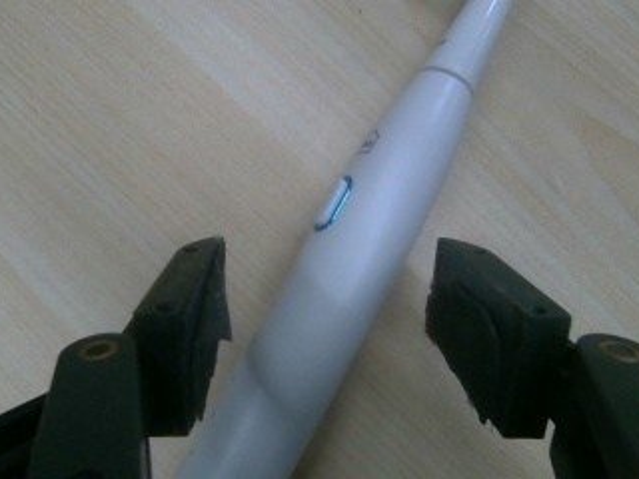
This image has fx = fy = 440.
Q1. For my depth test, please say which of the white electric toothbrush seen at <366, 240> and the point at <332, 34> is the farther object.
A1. the point at <332, 34>

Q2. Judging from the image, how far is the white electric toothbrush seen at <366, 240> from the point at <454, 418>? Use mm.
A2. 59 mm

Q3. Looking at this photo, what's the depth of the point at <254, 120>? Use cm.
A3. 13.1 cm

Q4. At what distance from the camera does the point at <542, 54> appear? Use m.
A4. 0.136 m

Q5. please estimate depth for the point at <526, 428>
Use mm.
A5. 75 mm

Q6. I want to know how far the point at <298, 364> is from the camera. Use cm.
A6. 10.7 cm

